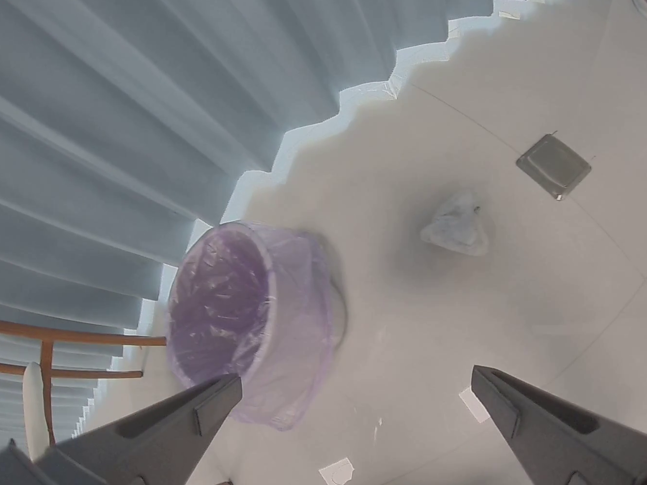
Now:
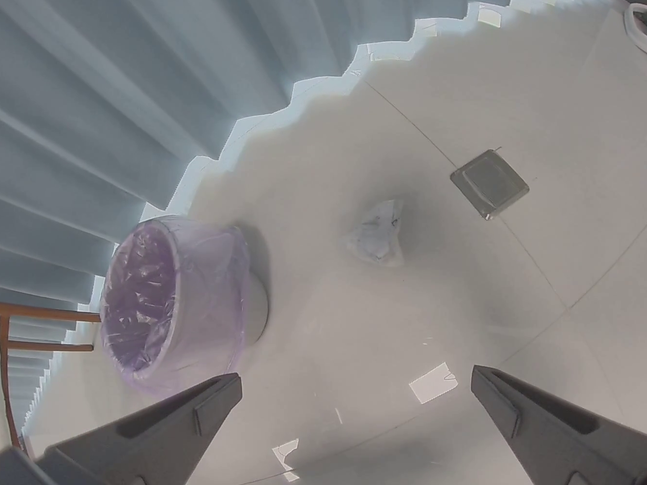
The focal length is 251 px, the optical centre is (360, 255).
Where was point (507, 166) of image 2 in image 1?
[567, 148]
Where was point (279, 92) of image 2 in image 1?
[328, 100]
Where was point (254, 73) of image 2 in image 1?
[304, 81]
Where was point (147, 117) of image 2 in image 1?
[197, 132]
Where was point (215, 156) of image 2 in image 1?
[267, 168]
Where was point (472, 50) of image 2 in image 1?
[506, 44]
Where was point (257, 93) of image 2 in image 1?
[307, 102]
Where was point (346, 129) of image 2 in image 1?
[402, 129]
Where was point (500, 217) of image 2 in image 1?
[571, 196]
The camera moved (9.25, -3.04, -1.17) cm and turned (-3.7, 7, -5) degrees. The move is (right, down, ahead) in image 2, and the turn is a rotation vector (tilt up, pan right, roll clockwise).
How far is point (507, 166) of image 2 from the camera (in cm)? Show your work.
Same point in image 1: (567, 148)
Lens distortion: too large to triangulate
Depth ≈ 44.1 cm
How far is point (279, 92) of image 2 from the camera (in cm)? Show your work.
Same point in image 1: (328, 100)
Lens distortion: too large to triangulate
Depth ≈ 54.1 cm
